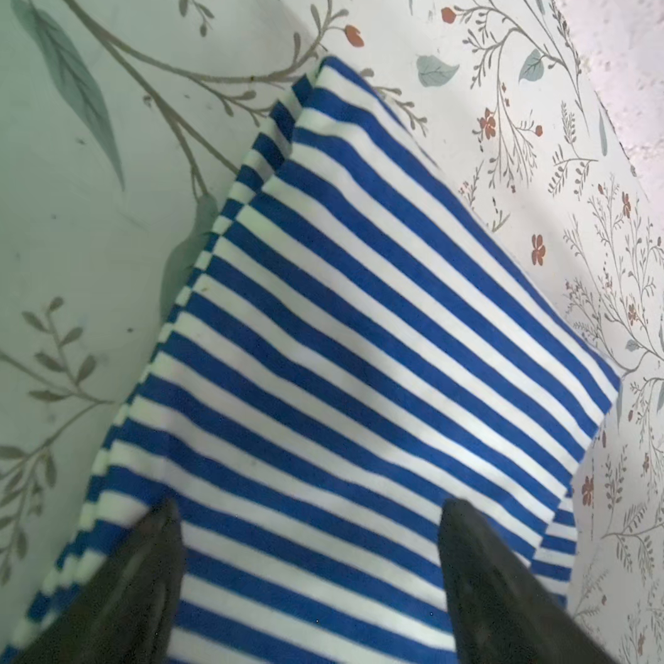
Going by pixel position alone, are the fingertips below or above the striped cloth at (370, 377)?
below
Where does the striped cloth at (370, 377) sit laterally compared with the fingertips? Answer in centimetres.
right: 1.6
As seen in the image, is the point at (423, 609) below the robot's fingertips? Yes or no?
yes
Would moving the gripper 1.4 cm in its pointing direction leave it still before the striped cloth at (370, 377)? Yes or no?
yes
